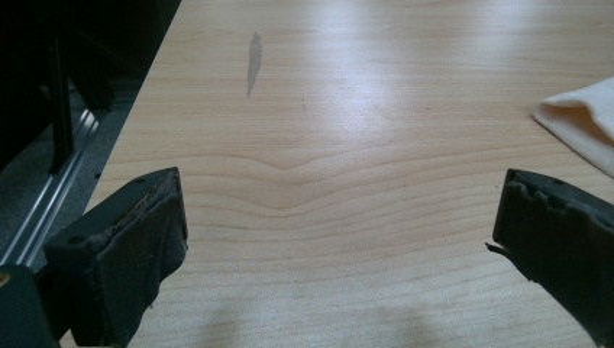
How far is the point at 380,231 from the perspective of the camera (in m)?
0.14

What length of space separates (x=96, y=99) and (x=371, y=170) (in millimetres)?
1311

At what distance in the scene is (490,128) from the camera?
18.8 cm

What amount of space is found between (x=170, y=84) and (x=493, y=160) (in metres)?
0.20

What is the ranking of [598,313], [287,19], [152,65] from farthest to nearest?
[287,19] → [152,65] → [598,313]

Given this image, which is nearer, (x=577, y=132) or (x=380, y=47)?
(x=577, y=132)

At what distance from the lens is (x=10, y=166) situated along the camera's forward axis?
38.58 inches

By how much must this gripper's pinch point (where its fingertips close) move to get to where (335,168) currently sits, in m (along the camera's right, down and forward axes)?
(0.005, -0.010, 0.048)

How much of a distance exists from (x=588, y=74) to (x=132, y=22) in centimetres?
123.6

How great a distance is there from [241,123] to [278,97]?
34 millimetres

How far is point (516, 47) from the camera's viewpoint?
0.858 ft

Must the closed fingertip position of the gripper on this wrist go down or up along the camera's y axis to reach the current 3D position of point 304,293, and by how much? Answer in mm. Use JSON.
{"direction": "down", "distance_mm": 38}

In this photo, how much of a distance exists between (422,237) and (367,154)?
0.05 metres

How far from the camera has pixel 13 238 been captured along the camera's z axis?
2.698ft

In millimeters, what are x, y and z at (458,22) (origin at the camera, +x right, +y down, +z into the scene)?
(141, -142, 291)

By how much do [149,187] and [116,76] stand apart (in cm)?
134.8

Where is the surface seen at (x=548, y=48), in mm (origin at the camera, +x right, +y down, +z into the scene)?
(202, -106, 262)

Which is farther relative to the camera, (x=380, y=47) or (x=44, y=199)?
(x=44, y=199)

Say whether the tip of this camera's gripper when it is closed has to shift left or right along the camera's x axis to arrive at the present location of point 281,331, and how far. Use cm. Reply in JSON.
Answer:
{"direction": "left", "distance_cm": 1.9}

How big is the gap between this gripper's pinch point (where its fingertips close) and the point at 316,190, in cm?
3.9

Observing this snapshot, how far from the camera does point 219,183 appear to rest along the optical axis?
0.502ft

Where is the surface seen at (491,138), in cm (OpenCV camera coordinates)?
(10.7, -2.1, 18.2)

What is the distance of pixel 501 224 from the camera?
0.288ft

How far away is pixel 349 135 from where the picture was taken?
18.0cm

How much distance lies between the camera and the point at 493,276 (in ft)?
0.41

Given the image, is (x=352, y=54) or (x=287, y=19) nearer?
(x=352, y=54)

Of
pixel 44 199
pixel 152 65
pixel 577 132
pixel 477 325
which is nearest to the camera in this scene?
pixel 477 325
